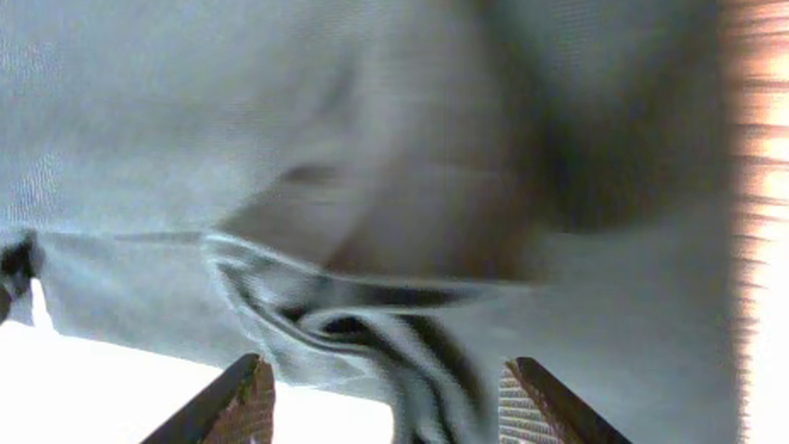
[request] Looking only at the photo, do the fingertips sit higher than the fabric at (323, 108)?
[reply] no
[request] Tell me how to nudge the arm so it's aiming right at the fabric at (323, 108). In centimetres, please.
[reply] 2 cm left and 3 cm up
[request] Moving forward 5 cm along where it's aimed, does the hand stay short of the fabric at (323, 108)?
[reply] yes
